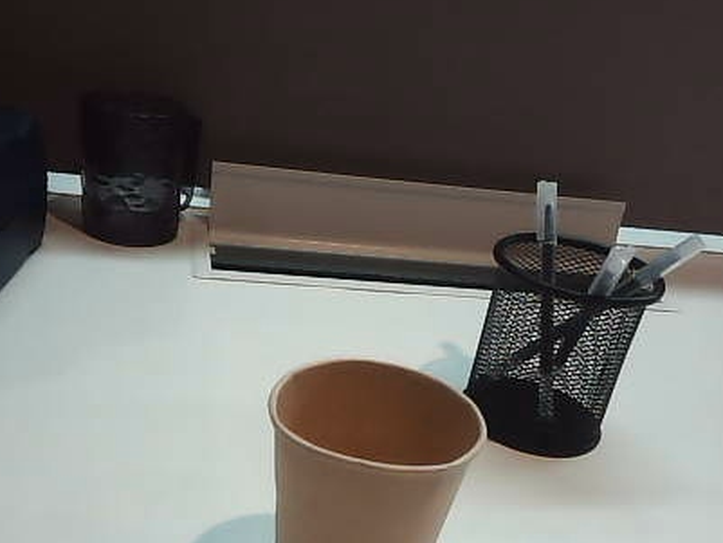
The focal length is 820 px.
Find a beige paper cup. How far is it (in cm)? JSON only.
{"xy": [372, 498], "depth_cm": 26.4}
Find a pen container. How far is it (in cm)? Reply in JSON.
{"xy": [561, 345], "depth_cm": 42.3}
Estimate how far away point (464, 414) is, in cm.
30.2
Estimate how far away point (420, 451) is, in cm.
32.1
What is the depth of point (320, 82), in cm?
67.3
